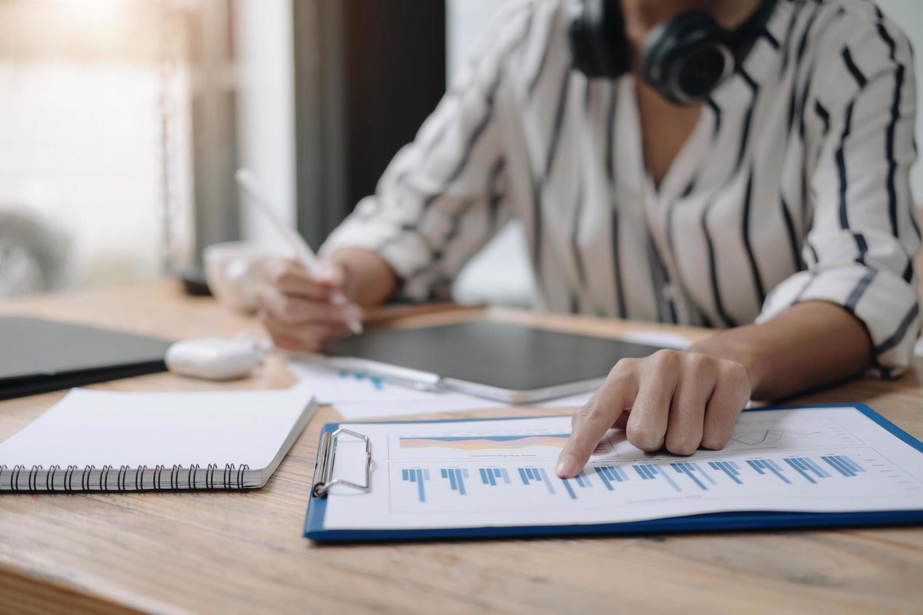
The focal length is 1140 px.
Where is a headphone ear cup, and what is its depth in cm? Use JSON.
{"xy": [685, 57], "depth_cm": 89.9}
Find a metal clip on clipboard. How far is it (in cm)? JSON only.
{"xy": [329, 460], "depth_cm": 60.4}
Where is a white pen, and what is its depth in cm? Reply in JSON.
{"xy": [288, 233], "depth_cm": 91.3}
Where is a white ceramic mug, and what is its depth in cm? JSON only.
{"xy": [237, 272], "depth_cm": 101.5}
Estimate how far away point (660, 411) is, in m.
0.616
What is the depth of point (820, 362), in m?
0.742
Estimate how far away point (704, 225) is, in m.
0.999
